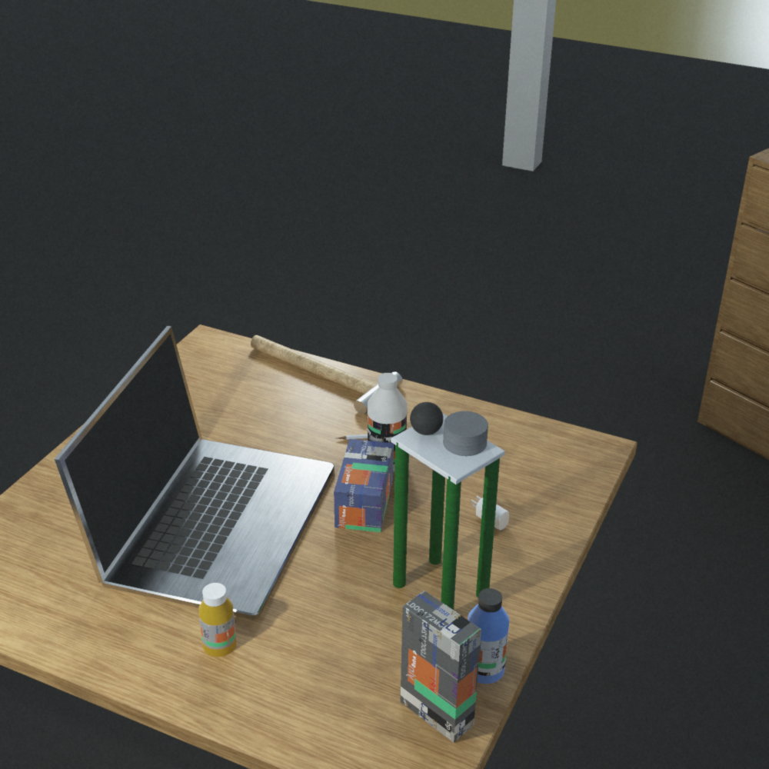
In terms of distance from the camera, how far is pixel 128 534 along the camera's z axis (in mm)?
1716

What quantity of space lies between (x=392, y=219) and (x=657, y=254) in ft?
3.123

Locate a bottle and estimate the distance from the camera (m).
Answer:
(386, 411), 1.821 m

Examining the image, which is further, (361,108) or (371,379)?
(361,108)

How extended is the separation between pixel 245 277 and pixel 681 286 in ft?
4.747

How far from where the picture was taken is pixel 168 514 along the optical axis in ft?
5.826

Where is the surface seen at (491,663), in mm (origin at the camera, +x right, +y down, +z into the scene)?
(138, 359, 1500)

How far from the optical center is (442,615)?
4.546ft

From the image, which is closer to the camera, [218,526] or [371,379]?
[218,526]

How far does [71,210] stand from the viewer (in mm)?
4299

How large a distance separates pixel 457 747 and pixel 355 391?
0.784 meters

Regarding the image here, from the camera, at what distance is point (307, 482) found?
6.047 ft

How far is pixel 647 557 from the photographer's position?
277.3 centimetres

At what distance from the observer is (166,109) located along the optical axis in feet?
16.863

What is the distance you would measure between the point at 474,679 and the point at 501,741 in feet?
3.245

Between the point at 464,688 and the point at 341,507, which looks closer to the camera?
the point at 464,688

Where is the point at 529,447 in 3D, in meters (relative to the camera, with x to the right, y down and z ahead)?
(0.242, 0.104, 1.944)

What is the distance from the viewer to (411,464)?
6.246 feet
